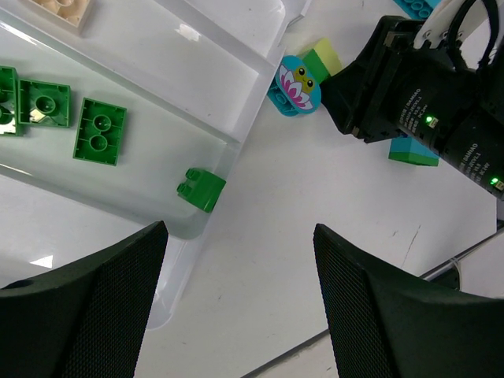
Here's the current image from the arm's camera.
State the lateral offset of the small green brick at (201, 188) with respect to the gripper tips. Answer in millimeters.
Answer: left: 38 millimeters
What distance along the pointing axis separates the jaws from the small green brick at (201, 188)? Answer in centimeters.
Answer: 9.0 centimeters
